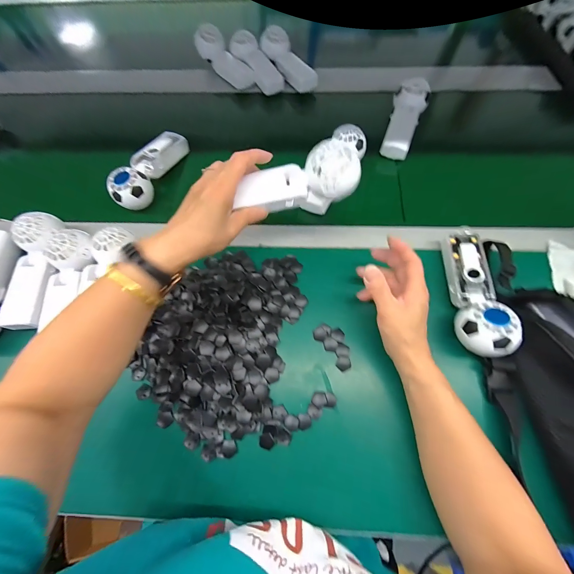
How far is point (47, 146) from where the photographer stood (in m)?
0.57

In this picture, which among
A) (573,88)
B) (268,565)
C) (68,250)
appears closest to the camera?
(268,565)

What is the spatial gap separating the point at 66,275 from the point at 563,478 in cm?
64.3

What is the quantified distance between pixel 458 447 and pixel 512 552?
0.264 feet

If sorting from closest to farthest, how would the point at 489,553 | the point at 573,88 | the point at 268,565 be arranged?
the point at 268,565
the point at 489,553
the point at 573,88

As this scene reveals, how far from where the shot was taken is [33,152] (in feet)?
1.85

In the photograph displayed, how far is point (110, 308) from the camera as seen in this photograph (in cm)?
22.7

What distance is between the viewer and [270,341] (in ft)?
1.13

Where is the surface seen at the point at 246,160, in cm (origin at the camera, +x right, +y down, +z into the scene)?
(-4.2, -13.0, 26.6)

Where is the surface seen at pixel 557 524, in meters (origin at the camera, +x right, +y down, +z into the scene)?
(0.283, 0.248, 0.269)

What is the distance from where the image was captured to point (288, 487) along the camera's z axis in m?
0.33

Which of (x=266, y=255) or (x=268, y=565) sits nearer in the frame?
(x=268, y=565)

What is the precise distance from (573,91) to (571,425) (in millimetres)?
679

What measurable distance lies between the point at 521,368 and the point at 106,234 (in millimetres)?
553

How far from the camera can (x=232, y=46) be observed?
0.57 meters

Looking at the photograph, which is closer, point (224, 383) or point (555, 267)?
point (224, 383)

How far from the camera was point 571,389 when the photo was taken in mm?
269

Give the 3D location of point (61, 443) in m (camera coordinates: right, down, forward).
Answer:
(-0.176, 0.122, 0.201)

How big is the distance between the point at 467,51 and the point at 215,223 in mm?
1121

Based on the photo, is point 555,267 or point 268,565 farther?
point 555,267

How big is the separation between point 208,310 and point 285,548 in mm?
249

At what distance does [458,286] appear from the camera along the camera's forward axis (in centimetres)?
34.4

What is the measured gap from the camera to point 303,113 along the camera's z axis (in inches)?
23.71
